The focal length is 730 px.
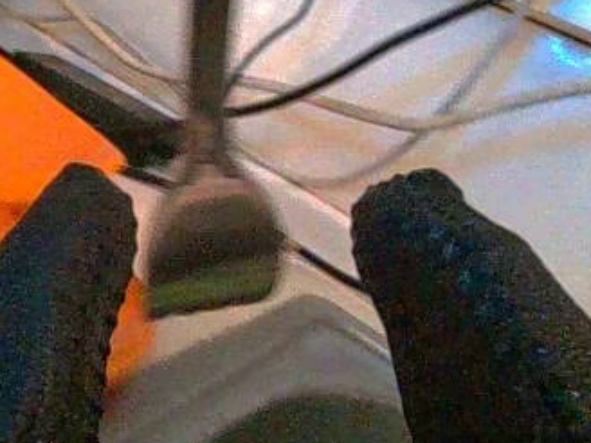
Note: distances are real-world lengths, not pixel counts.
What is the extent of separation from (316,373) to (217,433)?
0.089 meters

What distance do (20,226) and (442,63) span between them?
40.6cm

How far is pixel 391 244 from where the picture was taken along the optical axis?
0.096m

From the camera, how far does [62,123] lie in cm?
29.8

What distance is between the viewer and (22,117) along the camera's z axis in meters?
0.298

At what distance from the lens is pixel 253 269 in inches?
5.32

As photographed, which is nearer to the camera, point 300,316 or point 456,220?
point 456,220

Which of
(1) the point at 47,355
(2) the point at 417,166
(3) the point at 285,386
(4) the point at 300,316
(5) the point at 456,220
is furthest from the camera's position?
(2) the point at 417,166

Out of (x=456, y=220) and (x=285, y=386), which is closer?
(x=456, y=220)

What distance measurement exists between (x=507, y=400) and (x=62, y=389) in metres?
0.041

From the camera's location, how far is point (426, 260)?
0.088m

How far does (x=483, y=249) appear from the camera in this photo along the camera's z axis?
8.4cm

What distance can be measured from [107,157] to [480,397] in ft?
0.781

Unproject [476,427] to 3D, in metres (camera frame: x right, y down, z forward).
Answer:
(0.017, 0.020, 0.075)

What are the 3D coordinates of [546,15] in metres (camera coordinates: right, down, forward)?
(0.144, -0.120, 0.429)

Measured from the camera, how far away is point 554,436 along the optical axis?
0.067m

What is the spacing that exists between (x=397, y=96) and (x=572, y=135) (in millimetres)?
104

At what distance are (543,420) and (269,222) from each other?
0.070m

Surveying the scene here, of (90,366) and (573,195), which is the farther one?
(573,195)

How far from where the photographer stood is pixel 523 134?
1.466 feet

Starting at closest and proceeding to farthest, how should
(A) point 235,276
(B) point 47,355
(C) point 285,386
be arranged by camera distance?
(B) point 47,355 < (A) point 235,276 < (C) point 285,386

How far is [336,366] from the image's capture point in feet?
1.240

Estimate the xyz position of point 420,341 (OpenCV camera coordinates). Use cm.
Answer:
(1.4, 1.3, 8.6)
